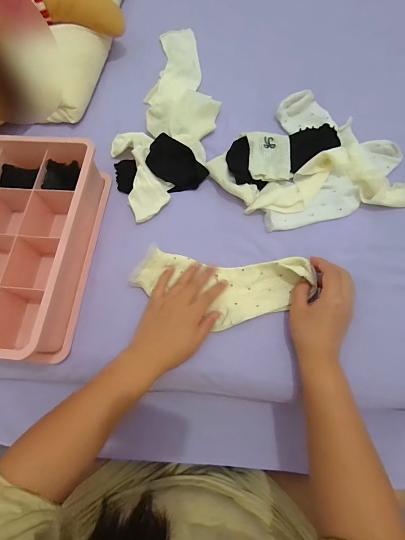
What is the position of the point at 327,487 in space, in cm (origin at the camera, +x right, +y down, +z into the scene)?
(13.7, 23.9, 31.1)

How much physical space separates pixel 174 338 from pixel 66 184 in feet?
0.905

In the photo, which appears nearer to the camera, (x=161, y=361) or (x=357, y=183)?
(x=161, y=361)

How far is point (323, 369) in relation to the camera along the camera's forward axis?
334 millimetres

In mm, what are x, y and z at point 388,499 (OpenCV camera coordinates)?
(193, 238, 294)

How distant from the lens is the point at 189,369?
0.373m

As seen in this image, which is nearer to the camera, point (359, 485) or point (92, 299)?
point (359, 485)

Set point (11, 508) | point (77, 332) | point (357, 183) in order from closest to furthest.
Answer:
point (11, 508) < point (77, 332) < point (357, 183)

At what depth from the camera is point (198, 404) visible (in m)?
0.450

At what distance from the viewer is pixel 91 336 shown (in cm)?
37.9

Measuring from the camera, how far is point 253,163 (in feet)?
1.469

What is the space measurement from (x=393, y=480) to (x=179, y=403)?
0.310 meters

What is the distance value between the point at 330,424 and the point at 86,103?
61.5 centimetres

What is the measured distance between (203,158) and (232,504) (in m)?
0.512

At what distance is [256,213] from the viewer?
436mm

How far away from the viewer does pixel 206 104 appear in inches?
18.93

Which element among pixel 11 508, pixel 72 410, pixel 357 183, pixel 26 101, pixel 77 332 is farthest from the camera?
pixel 26 101

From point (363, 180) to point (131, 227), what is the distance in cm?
34.7

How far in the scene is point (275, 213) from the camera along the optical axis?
42.5 centimetres

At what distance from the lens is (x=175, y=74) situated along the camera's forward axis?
0.511m

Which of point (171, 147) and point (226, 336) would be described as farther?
point (171, 147)

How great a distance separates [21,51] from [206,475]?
2.330 feet

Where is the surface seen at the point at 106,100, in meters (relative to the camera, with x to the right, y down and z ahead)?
(-0.176, -0.310, 0.518)
